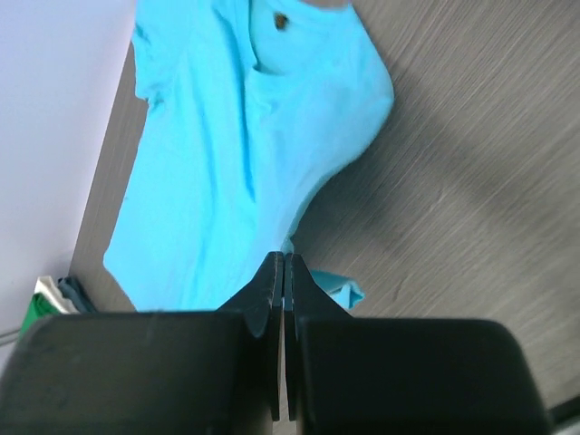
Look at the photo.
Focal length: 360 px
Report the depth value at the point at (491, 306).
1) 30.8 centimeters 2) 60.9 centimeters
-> 1
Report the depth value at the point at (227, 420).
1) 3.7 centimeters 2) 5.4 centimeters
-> 1
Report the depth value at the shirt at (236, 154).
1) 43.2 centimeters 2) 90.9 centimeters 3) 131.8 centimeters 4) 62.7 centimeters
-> 1
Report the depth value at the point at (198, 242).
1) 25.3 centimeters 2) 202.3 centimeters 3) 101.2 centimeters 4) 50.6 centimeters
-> 4
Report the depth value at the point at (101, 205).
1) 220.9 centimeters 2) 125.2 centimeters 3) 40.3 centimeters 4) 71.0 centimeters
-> 4
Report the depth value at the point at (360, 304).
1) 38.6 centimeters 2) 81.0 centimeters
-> 1
